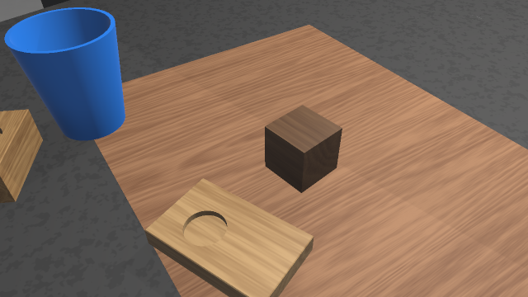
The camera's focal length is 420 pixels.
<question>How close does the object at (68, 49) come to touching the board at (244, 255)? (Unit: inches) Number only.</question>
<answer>3.9</answer>
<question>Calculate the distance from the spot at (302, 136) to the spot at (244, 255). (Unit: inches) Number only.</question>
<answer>3.4</answer>
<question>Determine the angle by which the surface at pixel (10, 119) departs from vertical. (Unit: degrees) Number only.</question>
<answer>90</answer>
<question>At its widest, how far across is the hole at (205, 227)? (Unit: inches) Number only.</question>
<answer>1.0</answer>
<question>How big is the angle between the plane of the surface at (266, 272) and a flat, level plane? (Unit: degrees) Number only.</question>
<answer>0</answer>
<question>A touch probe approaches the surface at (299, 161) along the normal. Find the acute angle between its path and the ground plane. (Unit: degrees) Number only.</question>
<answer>0</answer>
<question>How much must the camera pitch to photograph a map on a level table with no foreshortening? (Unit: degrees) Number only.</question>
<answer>49</answer>
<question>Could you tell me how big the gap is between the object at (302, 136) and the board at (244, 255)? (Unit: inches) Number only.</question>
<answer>1.4</answer>
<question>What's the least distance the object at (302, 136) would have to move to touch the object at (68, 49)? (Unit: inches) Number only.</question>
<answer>4.7</answer>
